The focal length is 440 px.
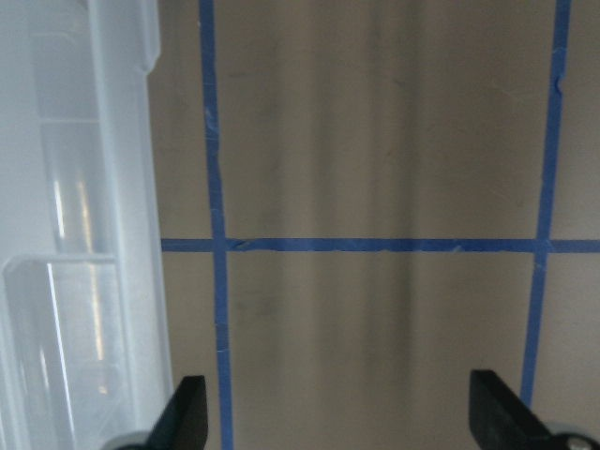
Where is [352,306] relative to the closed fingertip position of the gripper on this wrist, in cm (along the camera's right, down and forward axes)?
(2.6, 0.3, 16.7)

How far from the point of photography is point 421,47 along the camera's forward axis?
290 millimetres

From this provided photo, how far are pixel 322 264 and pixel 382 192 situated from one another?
6.8cm

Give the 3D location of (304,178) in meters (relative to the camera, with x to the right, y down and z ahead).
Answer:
(0.002, -0.033, 0.309)

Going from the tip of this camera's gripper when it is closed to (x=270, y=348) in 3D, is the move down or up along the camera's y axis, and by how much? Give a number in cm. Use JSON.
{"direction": "down", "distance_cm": 3.7}

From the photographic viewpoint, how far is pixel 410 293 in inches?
12.78

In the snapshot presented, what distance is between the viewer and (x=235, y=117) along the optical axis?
0.300 m

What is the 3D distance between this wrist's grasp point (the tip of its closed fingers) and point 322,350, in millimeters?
178

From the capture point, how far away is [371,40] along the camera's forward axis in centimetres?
29.0

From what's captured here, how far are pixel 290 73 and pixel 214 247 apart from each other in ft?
0.439

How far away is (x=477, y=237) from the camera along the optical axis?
31.5 centimetres

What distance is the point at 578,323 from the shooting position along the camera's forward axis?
0.327 m

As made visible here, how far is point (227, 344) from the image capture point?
13.14 inches

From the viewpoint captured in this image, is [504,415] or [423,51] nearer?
[504,415]

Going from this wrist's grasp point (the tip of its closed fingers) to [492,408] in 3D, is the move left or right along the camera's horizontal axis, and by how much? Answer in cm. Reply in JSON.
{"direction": "right", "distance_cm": 4.3}

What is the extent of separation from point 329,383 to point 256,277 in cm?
10.2

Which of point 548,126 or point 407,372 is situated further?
point 407,372

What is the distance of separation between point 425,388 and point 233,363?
0.150 meters

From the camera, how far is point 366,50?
0.955ft

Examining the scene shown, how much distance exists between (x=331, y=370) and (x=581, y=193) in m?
0.223

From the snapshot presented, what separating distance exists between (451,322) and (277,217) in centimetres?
15.4

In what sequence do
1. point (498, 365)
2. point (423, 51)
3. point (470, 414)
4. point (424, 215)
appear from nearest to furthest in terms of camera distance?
point (470, 414), point (423, 51), point (424, 215), point (498, 365)

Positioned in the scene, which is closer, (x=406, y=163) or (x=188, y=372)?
(x=406, y=163)

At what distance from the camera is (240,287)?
32.5 centimetres

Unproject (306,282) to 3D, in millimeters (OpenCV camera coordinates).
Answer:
(3, 43, 324)

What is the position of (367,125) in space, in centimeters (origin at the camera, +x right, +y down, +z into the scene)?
(4.5, -6.9, 30.1)

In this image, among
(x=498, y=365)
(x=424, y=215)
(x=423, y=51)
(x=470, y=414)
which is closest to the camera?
(x=470, y=414)
